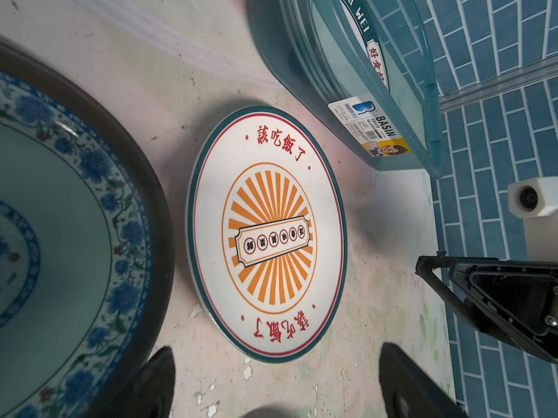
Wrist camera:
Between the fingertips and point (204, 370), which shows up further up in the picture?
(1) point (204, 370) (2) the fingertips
(2)
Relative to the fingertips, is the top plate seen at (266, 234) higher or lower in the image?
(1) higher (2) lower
(1)
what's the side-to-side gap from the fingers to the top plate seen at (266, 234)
Left: 0.9 cm.
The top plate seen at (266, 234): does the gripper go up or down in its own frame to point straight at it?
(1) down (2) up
(1)
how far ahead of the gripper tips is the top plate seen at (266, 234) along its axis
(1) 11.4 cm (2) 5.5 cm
(1)
